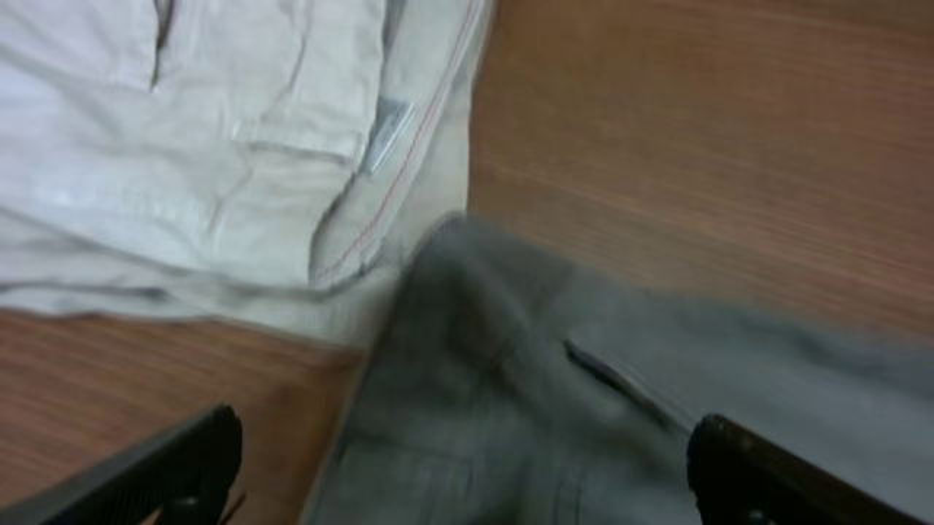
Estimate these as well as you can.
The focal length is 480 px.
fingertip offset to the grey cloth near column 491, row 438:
0.010 m right, 0.078 m down, 0.072 m forward
